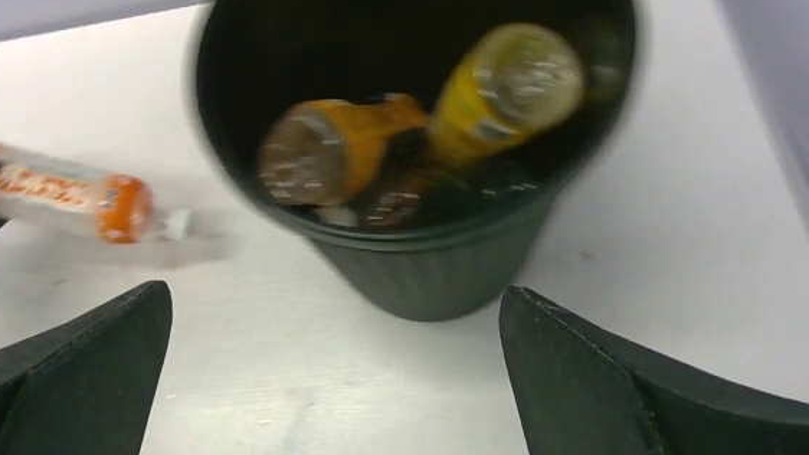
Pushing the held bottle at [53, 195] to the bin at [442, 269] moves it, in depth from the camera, closer
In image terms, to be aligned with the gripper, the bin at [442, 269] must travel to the left.
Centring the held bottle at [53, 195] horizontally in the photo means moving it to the right.
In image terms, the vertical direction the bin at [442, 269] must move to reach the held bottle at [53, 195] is up.
